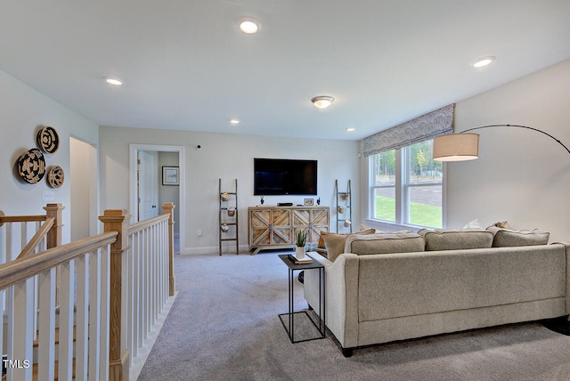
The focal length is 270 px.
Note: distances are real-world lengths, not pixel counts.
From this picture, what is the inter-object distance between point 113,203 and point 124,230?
3876mm

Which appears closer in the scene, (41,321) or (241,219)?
(41,321)

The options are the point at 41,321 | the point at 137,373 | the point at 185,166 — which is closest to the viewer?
the point at 41,321

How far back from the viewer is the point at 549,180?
8.82 feet

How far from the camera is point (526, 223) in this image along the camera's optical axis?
2.89 metres

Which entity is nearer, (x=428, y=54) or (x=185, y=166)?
(x=428, y=54)

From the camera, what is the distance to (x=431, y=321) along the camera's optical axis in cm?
207

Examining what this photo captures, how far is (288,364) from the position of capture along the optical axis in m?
1.87

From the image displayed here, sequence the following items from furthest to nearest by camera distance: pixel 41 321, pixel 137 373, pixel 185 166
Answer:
pixel 185 166 > pixel 137 373 > pixel 41 321

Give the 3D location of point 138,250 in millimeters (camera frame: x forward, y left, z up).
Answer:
(1963, 1067, -438)

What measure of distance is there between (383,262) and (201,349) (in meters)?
1.53

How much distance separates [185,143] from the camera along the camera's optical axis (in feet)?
16.9

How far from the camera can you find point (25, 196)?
3025 mm

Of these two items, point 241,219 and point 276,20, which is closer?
point 276,20

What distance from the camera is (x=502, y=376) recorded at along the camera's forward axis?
1733 mm

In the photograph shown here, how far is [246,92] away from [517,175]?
319 cm

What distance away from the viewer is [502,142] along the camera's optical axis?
10.3ft

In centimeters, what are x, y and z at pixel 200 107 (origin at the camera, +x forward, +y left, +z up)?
(375, 117, 116)

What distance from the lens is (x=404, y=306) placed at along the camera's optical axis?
78.7 inches

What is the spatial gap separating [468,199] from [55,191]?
17.8ft

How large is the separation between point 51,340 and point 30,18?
83.4 inches

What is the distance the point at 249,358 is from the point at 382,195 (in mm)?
4366

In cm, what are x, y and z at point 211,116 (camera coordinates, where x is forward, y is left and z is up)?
(418, 114, 115)
